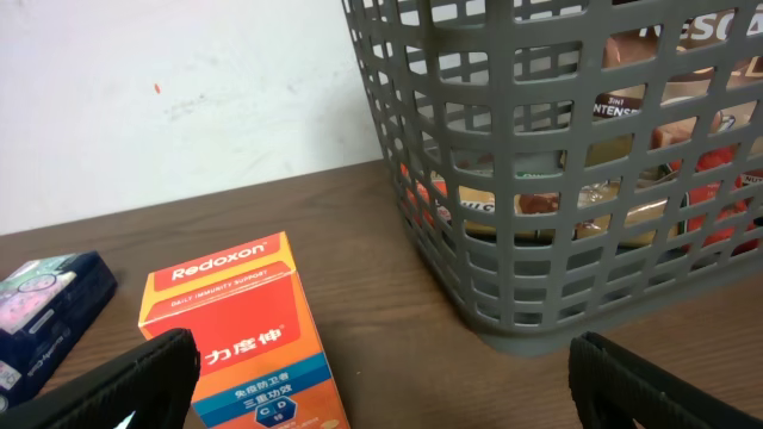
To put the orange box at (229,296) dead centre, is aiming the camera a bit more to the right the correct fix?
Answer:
no
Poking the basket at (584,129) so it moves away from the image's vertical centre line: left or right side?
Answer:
left
